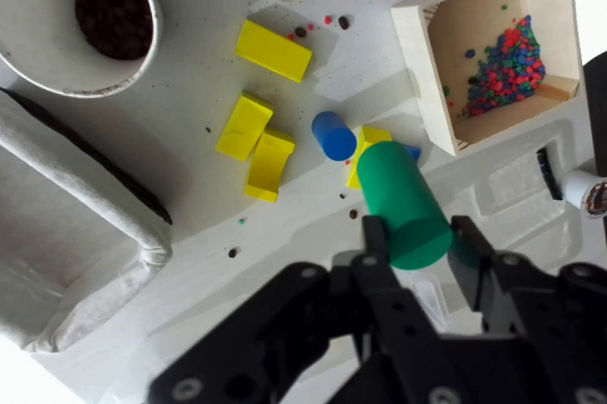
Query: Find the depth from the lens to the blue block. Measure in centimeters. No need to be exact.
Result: about 34 centimeters
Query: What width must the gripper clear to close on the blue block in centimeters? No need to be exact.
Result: about 3 centimeters
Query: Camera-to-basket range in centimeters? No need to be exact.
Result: about 29 centimeters
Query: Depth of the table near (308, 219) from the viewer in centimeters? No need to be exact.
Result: about 43 centimeters
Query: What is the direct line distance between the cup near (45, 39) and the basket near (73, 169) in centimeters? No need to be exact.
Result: about 8 centimeters
